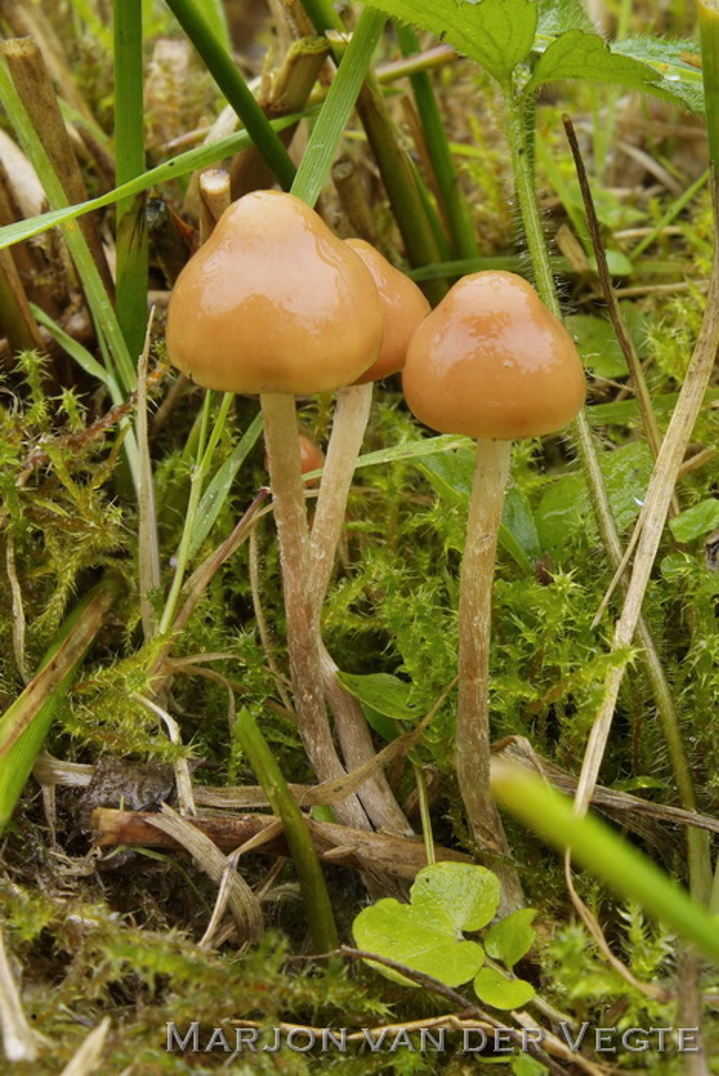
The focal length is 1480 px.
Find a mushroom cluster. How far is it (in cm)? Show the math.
Pixel: (340, 345)
Edges: (303, 203), (512, 886)
Apparent size = sqrt((512 - 303)^2 + (886 - 203)^2) = 714 px
Physical size: about 6.2 cm
Depth = focal length * physical size / apparent size = 1480 * 6.2 / 714 = 12.9 cm
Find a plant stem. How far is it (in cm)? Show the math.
Pixel: (598, 491)
Edges: (506, 97), (702, 890)
Apparent size = sqrt((702 - 506)^2 + (890 - 97)^2) = 817 px
Physical size: about 8.8 cm
Depth = focal length * physical size / apparent size = 1480 * 8.8 / 817 = 15.9 cm
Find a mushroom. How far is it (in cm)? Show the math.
Pixel: (278, 352)
Edges: (260, 191), (343, 818)
Apparent size = sqrt((343 - 260)^2 + (818 - 191)^2) = 632 px
Physical size: about 5.4 cm
Depth = focal length * physical size / apparent size = 1480 * 5.4 / 632 = 12.6 cm
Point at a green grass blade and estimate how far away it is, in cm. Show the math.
Pixel: (440, 156)
Edges: (403, 26), (470, 257)
Apparent size = sqrt((470 - 403)^2 + (257 - 26)^2) = 241 px
Physical size: about 3.1 cm
Depth = focal length * physical size / apparent size = 1480 * 3.1 / 241 = 19.0 cm
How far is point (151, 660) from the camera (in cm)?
15.8
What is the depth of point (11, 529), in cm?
17.0
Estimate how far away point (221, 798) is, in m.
0.155
